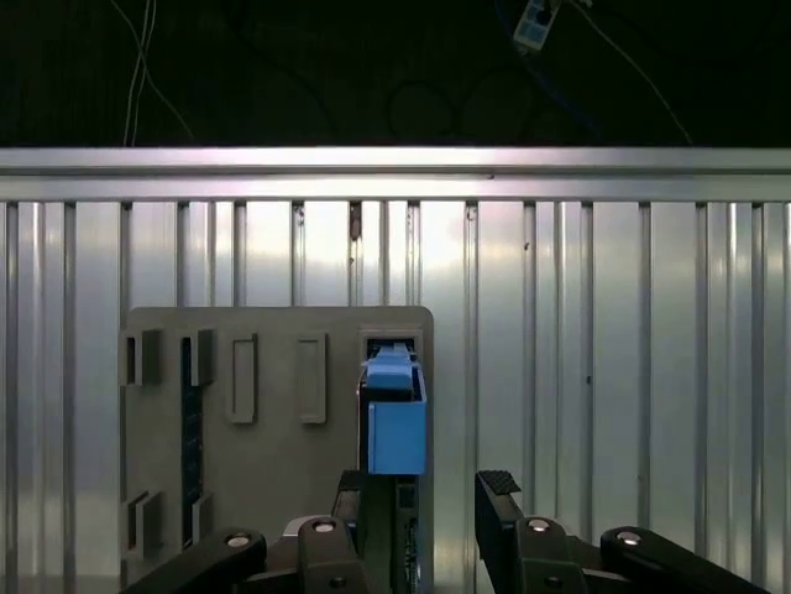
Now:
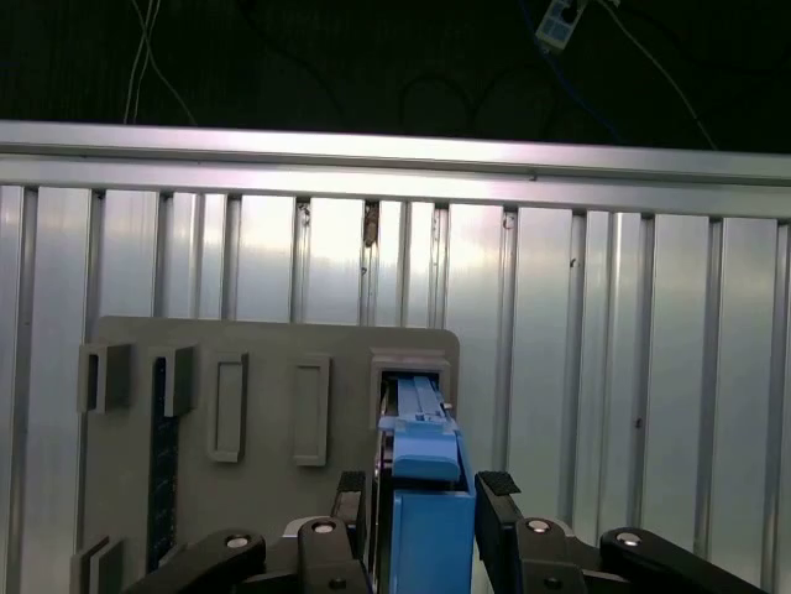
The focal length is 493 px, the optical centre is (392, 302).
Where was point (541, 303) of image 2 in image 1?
[501, 281]
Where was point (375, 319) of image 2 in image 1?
[362, 300]
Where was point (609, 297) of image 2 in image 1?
[558, 273]
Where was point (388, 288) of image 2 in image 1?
[372, 274]
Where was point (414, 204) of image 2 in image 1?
[390, 203]
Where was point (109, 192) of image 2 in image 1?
[135, 204]
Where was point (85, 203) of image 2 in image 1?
[116, 214]
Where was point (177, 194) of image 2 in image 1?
[192, 203]
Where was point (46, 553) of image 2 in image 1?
[96, 508]
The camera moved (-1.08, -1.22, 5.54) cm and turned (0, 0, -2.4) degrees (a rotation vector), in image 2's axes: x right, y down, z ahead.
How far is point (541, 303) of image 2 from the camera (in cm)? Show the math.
In image 1: (501, 281)
Lens distortion: small
With the camera's turn undone = (501, 281) rotated by (0, 0, 2.4) degrees = (502, 286)
Parallax in x = 502 - 541 = -39 px
Pixels from centre = 502 - 392 = 110 px
Depth = (focal length * move right - pixels from centre * move ahead) / parallax = (493 * (-1.08) - 110 * 5.54) / (-39) = (-532.44 - 609.4) / (-39) = -1141.84 / (-39) = 29.3 cm
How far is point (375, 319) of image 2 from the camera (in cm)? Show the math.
In image 1: (362, 300)
Lens distortion: small
With the camera's turn undone = (362, 300) rotated by (0, 0, 2.4) degrees = (362, 299)
Parallax in y = 299 - 319 = -20 px
Pixels from centre = 299 - 302 = -3 px
Depth = (focal length * move down - pixels from centre * move ahead) / parallax = (493 * (-1.22) - (-3) * 5.54) / (-20) = (-601.46 - (-16.62)) / (-20) = -584.84 / (-20) = 29.2 cm
